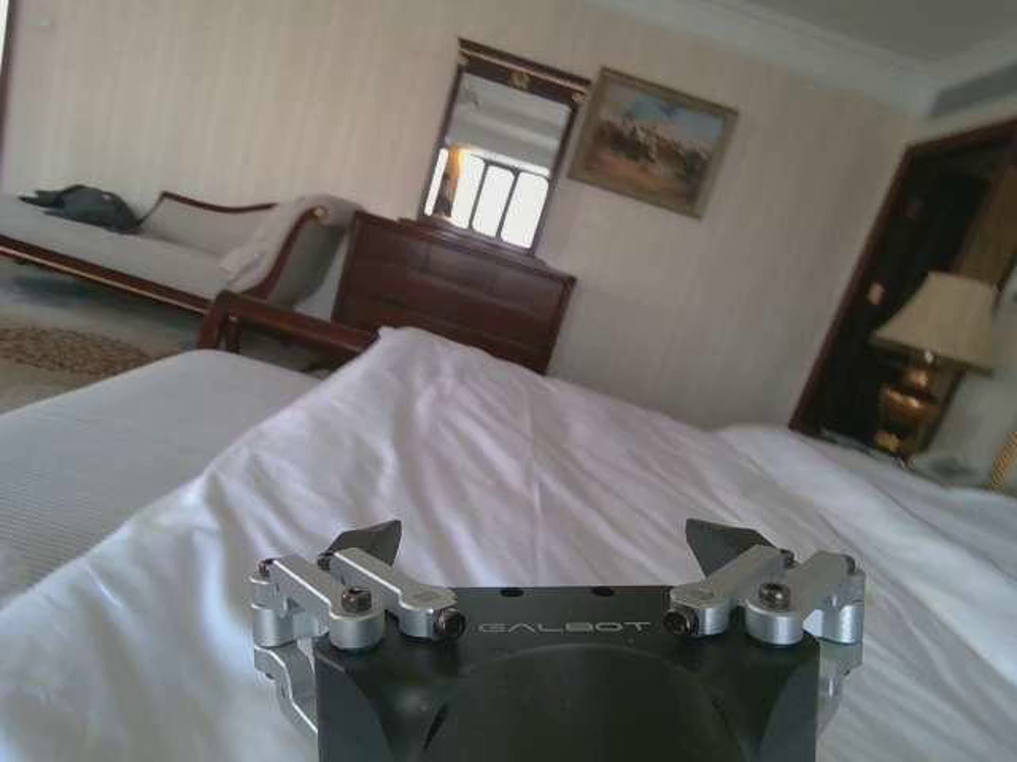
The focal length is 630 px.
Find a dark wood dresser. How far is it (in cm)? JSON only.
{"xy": [410, 273], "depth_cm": 319.4}
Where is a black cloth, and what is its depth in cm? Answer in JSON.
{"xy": [86, 205], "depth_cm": 318.3}
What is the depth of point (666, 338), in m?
3.713
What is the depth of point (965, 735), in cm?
64.0
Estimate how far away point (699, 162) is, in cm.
349.8
